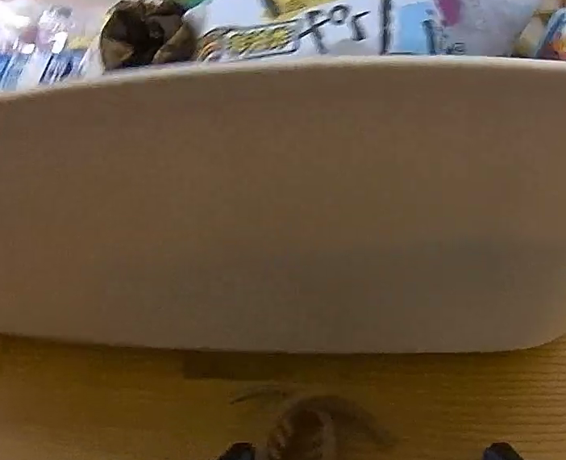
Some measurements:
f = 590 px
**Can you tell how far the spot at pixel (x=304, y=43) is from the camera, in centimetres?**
12 centimeters

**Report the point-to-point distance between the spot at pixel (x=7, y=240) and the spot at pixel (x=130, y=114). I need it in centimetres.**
6 centimeters

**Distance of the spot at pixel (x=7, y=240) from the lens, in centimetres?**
13 centimeters

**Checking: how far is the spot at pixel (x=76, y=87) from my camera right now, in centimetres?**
8 centimeters

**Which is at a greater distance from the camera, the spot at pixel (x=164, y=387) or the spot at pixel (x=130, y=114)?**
The spot at pixel (x=164, y=387)

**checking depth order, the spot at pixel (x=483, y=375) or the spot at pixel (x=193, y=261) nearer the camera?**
The spot at pixel (x=193, y=261)

